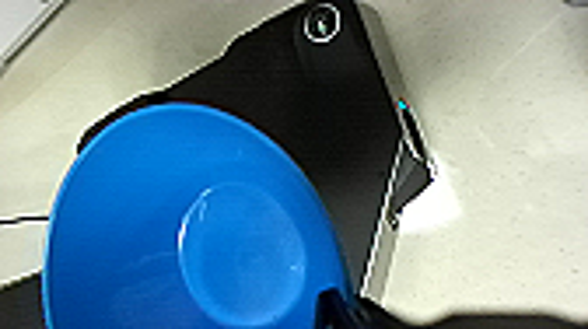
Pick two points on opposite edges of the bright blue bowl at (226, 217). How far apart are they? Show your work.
Real span ≈ 14.4 cm
Edge pixels: (50, 217), (327, 217)
Apparent span = 327 - 50 = 277 px
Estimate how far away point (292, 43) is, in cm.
48.0
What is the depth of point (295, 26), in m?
0.479
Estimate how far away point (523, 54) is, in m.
0.597
